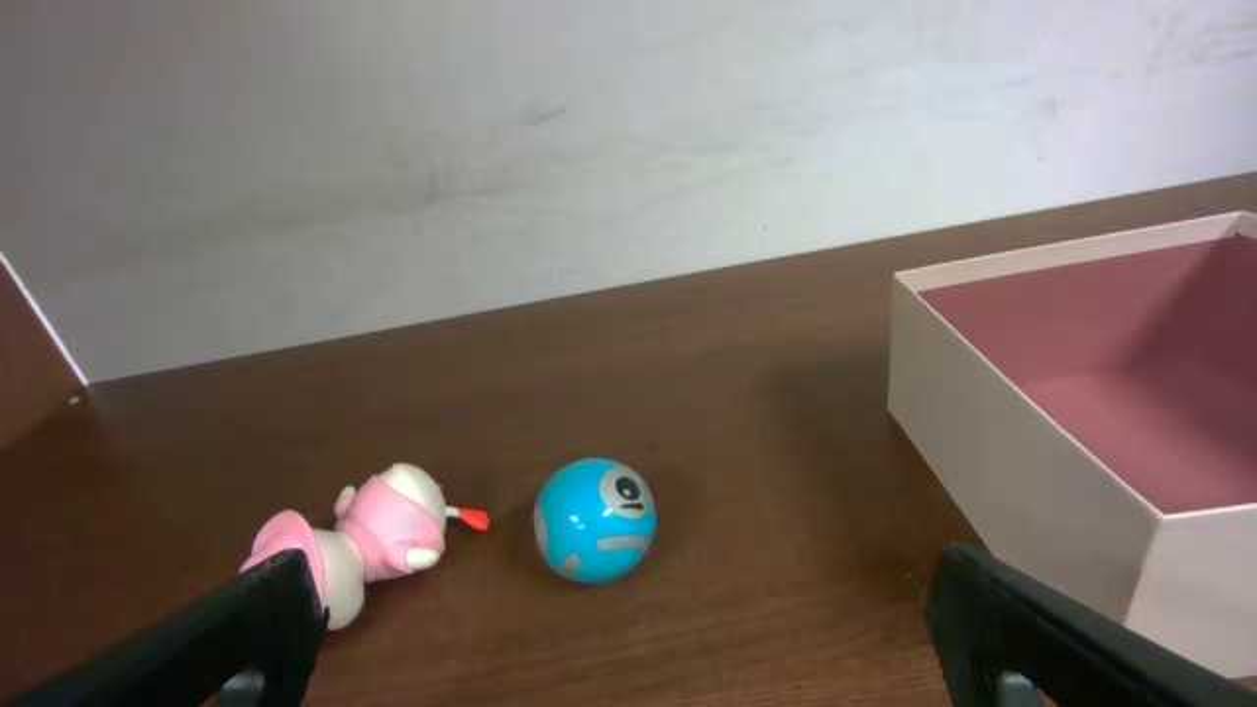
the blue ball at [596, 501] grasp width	56 millimetres
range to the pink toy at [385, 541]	321 millimetres
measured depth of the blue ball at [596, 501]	289 millimetres
